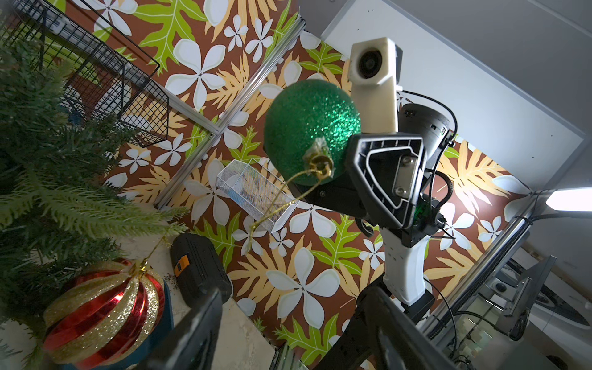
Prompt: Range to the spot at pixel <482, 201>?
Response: 68.9 cm

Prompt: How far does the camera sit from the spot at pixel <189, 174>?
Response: 90.4 cm

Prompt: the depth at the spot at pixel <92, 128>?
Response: 22.0 cm

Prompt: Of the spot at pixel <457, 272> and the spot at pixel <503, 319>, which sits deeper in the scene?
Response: The spot at pixel <457, 272>

